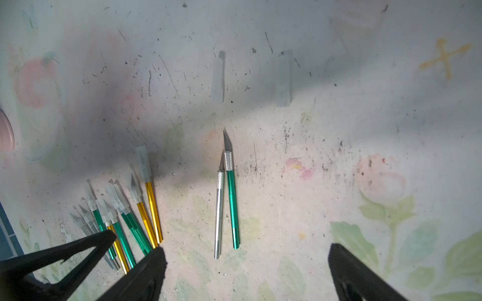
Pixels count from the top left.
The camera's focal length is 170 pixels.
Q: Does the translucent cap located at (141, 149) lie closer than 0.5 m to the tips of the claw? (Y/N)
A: Y
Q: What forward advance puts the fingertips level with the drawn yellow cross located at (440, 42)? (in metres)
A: Looks like 0.080 m.
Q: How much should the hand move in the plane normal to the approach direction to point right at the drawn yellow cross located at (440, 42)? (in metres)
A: The move is 0.139 m to the right and 0.102 m up.
